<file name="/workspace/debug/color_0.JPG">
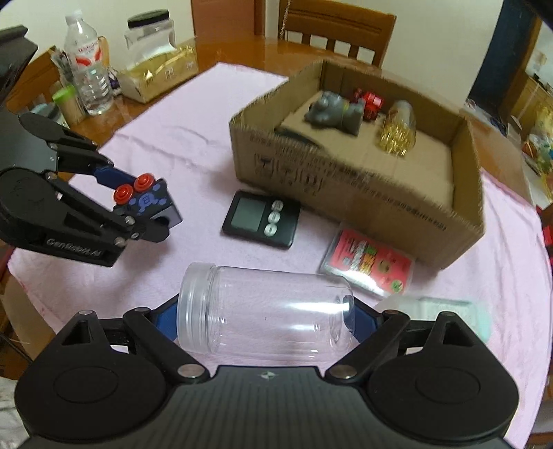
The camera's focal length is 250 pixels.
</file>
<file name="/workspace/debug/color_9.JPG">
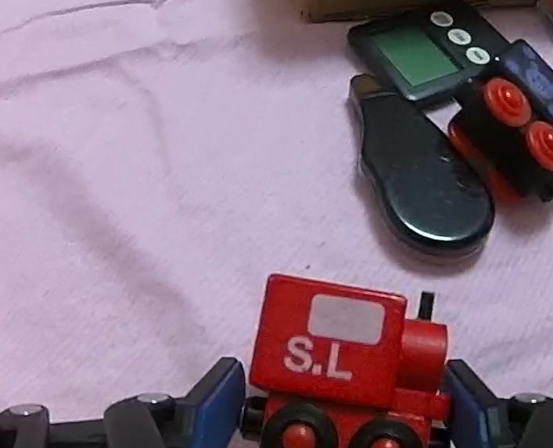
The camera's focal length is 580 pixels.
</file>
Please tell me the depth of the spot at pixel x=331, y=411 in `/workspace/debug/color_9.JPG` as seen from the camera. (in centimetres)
13.1 centimetres from the camera.
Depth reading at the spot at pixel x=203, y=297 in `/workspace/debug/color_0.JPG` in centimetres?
10.8 centimetres from the camera.
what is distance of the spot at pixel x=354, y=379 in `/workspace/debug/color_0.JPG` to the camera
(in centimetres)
I'd say 5.3 centimetres.
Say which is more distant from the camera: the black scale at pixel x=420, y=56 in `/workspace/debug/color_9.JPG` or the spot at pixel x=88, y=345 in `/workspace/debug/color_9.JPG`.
The black scale at pixel x=420, y=56 in `/workspace/debug/color_9.JPG` is deeper.
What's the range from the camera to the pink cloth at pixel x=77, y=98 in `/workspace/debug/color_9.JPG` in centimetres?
23.7 centimetres from the camera.
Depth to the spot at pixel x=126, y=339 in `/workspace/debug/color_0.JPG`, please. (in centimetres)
Somewhere near 7.7 centimetres.
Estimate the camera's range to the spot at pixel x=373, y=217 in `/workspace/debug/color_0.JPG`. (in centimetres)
About 21.7 centimetres.
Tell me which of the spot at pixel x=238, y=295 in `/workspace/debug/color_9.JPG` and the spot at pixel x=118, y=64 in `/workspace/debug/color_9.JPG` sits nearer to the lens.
I'd say the spot at pixel x=238, y=295 in `/workspace/debug/color_9.JPG`.
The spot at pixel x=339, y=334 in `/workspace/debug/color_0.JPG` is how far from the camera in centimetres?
10.9 centimetres or so.
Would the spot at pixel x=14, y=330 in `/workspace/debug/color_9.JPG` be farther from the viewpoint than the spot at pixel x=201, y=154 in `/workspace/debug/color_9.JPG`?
No.
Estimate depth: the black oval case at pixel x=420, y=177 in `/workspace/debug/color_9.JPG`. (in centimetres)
The depth is 19.7 centimetres.
